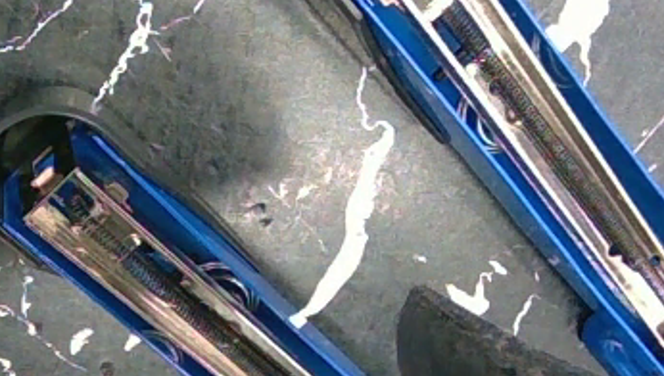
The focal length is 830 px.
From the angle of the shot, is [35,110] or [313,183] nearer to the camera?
[35,110]

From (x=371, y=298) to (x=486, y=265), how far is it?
29mm

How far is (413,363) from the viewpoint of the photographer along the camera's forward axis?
141 millimetres

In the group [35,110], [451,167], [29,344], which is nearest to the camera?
[35,110]

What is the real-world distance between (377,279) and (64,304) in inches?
2.84

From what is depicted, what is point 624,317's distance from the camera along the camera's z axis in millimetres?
201

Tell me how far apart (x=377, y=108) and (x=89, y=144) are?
6.6cm

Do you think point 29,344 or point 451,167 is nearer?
point 29,344

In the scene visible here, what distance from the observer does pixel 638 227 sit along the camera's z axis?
0.186m

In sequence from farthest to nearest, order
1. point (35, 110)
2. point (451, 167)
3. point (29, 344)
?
point (451, 167) → point (29, 344) → point (35, 110)

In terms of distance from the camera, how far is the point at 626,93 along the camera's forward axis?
0.664 feet

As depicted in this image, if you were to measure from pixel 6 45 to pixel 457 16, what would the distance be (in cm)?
8.2

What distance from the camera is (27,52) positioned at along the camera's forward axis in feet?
0.491

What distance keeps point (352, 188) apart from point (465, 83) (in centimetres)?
4.2

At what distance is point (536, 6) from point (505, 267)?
0.063 metres

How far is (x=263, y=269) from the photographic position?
0.610 ft

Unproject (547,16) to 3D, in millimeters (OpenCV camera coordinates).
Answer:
(45, -36, 187)

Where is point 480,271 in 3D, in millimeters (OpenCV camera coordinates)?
(34, 20, 208)

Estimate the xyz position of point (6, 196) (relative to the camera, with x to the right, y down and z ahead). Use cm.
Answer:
(-5.7, 0.2, 13.9)

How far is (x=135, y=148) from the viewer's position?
0.164 meters

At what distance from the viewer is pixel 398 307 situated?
204 mm

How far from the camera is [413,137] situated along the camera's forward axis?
0.614 ft

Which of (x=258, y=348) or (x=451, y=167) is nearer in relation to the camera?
(x=258, y=348)
